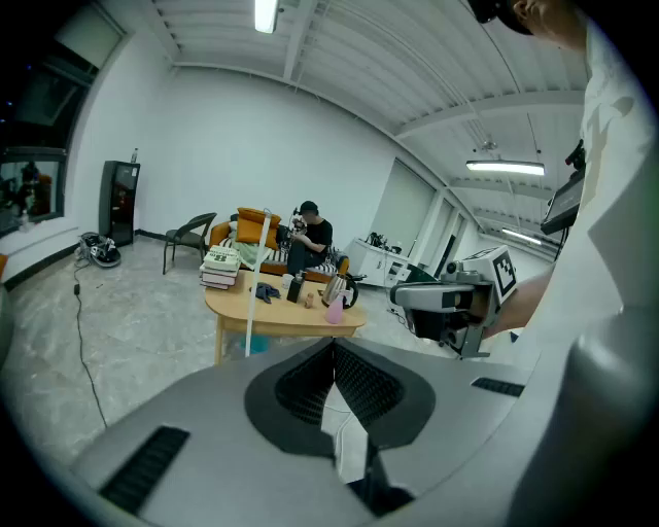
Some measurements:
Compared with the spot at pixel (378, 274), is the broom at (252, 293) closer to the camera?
yes
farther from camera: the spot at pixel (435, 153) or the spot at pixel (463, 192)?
spot at pixel (463, 192)
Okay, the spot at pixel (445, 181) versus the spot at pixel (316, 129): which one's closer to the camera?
spot at pixel (316, 129)
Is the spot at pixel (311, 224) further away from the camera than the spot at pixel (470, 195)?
no
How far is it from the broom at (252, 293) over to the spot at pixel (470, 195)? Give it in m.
4.87
